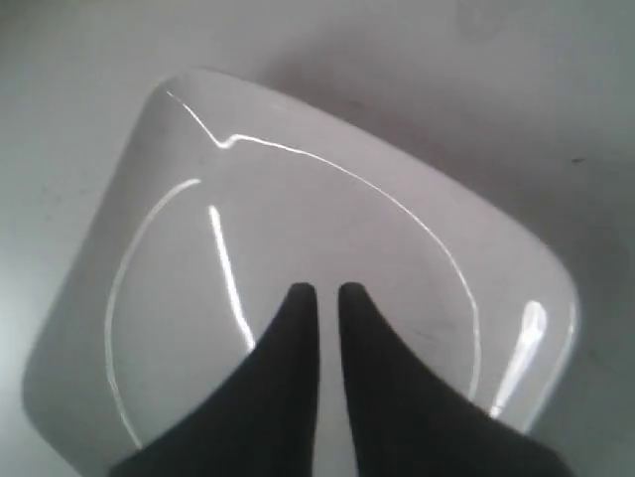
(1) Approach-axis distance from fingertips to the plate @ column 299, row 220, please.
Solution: approx. 14.1 centimeters
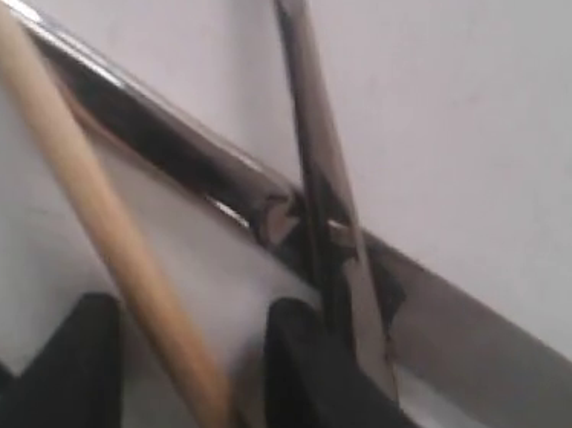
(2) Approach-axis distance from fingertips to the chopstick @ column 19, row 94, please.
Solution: approx. 1.1 centimeters
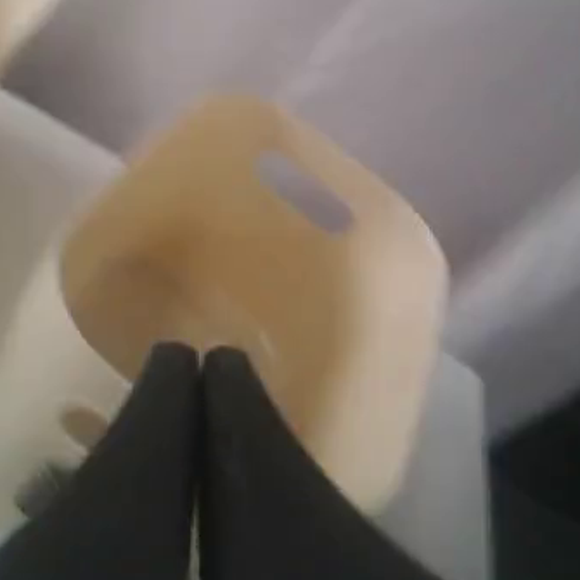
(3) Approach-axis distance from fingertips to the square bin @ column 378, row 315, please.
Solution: approx. 32.8 centimeters
